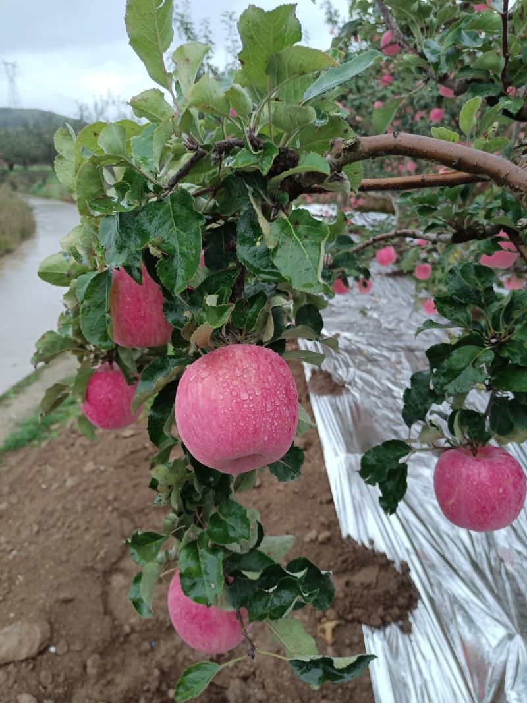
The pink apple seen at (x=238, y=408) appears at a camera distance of 18 inches.
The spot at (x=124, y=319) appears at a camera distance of 22 inches.
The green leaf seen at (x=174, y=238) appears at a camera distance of 17 inches.
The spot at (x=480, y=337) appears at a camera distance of 27 inches.
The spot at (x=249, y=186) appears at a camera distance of 19 inches.
